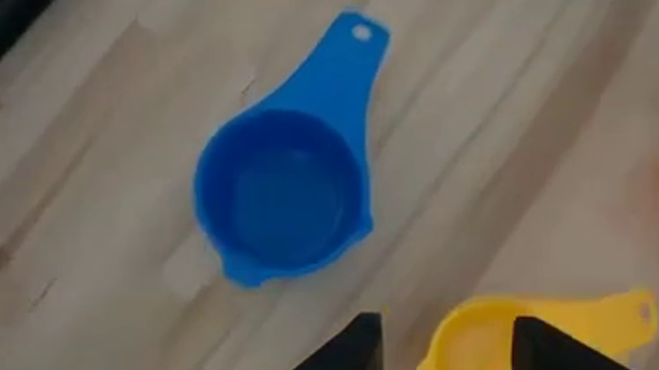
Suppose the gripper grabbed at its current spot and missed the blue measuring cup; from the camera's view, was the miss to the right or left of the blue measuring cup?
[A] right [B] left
A
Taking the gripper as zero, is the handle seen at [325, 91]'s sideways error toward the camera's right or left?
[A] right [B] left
B
